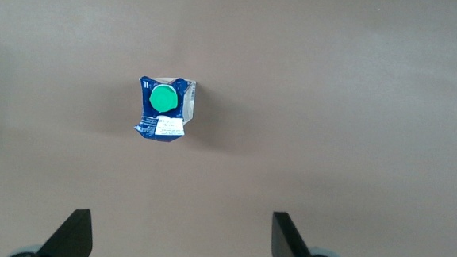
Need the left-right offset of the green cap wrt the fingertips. left by 0.04 metres
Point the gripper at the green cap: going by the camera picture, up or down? up
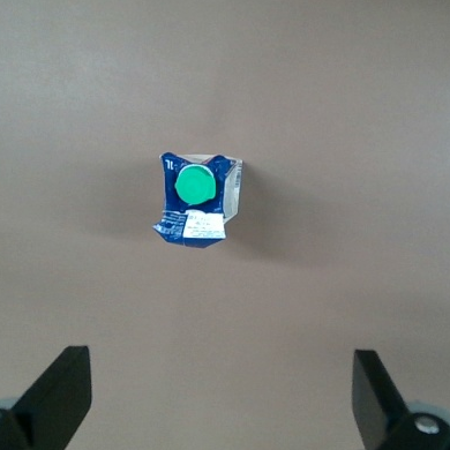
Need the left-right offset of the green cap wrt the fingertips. left by 0.04 metres
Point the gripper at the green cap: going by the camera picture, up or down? up
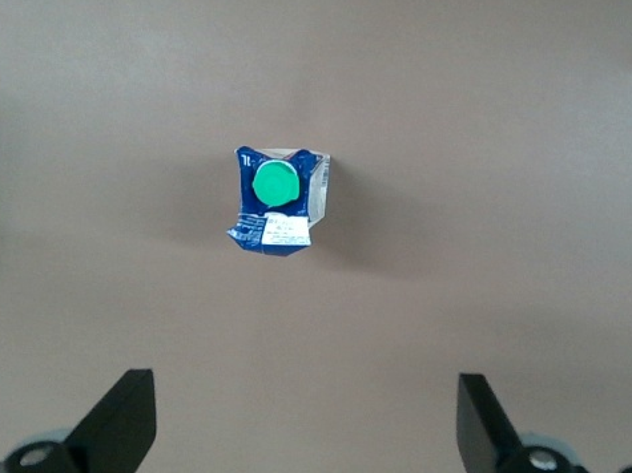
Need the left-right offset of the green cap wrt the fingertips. left by 0.04 metres
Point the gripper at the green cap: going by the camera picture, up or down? up
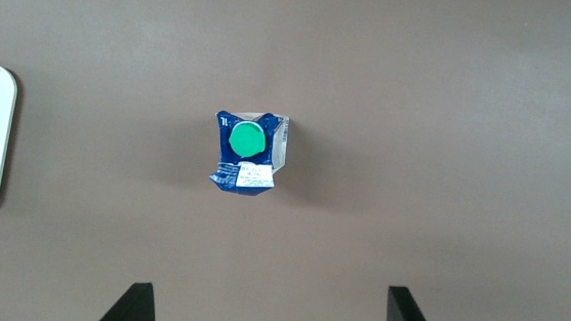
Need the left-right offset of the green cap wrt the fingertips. left by 0.04 metres
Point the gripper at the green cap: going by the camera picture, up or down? up
